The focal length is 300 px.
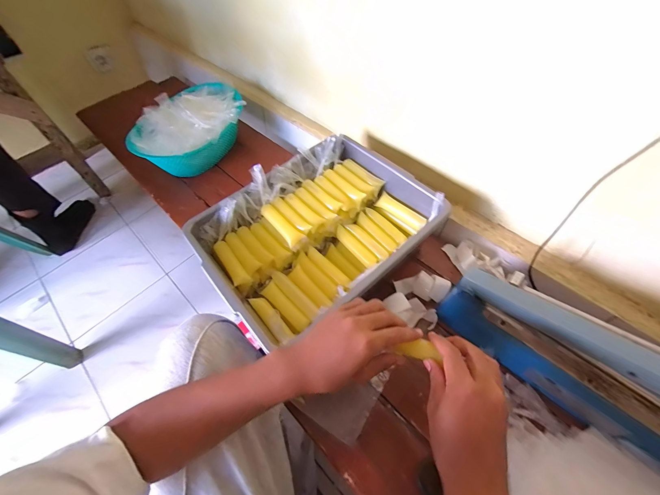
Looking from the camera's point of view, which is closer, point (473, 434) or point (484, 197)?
point (473, 434)

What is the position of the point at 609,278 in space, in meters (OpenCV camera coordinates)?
(0.457, 0.050, 0.487)

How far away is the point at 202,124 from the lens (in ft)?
2.415

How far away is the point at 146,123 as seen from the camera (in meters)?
0.713

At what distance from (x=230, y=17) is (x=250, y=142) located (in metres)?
0.346

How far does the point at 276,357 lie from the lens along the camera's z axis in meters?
0.348

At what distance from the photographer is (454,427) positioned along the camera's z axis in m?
0.283

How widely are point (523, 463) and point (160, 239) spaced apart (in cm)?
112.6

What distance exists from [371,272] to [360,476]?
294mm

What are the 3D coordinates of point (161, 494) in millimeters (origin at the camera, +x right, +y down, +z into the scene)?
(-208, 306, 369)

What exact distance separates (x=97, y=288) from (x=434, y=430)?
42.76 inches

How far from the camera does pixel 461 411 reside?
0.283m

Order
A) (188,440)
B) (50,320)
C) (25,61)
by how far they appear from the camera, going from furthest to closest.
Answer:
(25,61) → (50,320) → (188,440)

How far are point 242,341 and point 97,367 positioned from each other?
671mm

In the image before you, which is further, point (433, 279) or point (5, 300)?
point (5, 300)

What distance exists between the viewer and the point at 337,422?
1.547 feet

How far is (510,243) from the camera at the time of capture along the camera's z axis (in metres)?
0.556

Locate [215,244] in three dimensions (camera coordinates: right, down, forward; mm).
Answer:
(-218, -6, 568)

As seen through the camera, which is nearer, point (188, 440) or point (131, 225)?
point (188, 440)

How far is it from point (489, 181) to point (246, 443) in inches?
28.39

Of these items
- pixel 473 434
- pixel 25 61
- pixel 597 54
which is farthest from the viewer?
pixel 25 61

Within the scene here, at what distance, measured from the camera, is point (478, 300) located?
45.7 centimetres

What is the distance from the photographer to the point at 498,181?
2.323 feet
